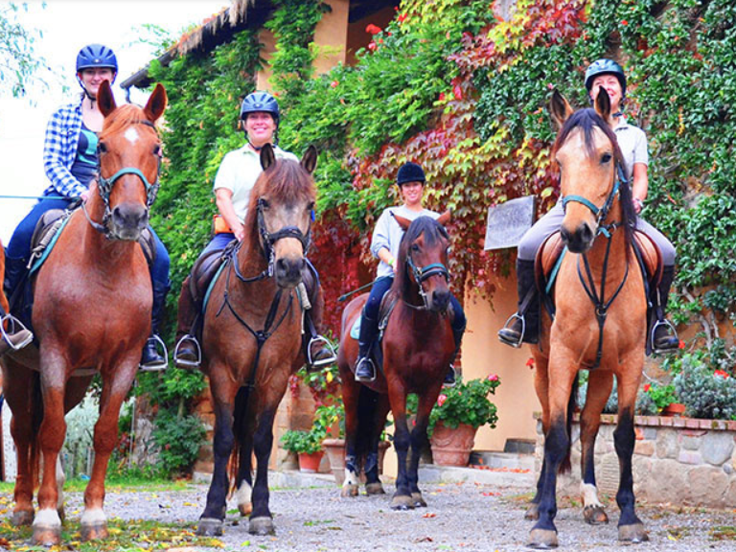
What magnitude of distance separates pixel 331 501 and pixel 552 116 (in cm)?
470

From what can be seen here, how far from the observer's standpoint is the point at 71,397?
7.82 meters

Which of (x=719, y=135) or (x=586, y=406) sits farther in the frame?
(x=719, y=135)

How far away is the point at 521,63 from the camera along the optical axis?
1347cm

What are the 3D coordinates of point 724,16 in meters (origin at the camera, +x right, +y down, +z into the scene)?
(3.60, -2.62, 11.09)

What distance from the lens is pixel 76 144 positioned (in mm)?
7675

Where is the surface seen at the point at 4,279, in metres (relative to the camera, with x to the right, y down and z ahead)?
(-2.40, 0.02, 7.35)

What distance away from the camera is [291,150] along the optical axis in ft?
56.1

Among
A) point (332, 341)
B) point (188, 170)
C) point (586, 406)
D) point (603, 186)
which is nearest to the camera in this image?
point (603, 186)

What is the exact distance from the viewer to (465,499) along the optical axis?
413 inches

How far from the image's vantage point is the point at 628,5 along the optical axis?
12.2 meters

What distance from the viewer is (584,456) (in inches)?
306

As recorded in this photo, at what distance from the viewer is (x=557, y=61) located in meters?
13.0

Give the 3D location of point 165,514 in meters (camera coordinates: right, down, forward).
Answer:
(-1.68, 1.97, 9.19)

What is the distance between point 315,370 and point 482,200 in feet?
18.9

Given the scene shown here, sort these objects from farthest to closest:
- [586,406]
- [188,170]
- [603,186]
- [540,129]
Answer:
[188,170] → [540,129] → [586,406] → [603,186]

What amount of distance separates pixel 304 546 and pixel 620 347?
2377 mm

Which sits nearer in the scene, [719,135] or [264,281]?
[264,281]

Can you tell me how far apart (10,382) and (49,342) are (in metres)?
1.28

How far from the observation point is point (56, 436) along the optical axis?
22.0ft

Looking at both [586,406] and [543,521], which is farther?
[586,406]

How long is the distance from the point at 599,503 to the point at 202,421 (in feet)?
37.7

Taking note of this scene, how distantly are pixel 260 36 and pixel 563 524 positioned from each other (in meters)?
13.0
